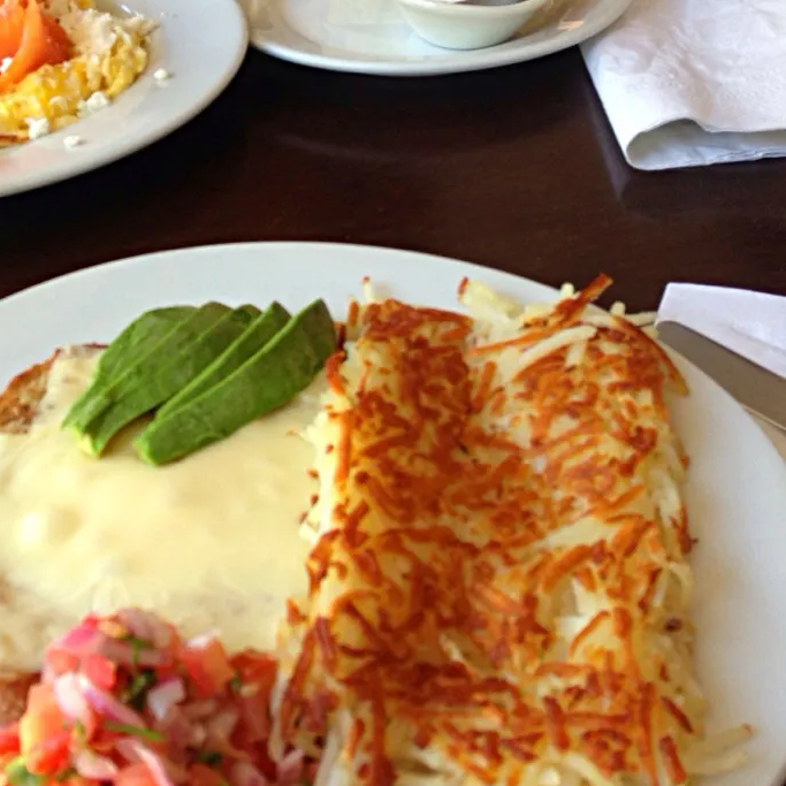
Input: Depth of the small white bowl from the viewer, in centimeters? Reply in plain English.
Output: 65.6 centimetres or so.
Input: What is the distance between the camera and the round white plate seen at (380, 24), in centimeters? Reply in plain English.
Output: Somewhere near 70.3 centimetres.
Input: Estimate the camera's range to the sliced avocado seen at (245, 390). Give it in centimeters. Reply in plain English.
Output: I'd estimate 48.5 centimetres.
Input: Judge whether the scrambled egg lies more than 90 centimetres away from the camera. Reply YES or NO.
Output: NO.
Input: Q: distance between the small white bowl seen at (474, 16) and the scrambled egg seen at (51, 82), in centimeters? Reply in plain English.
Output: ~16.7 centimetres
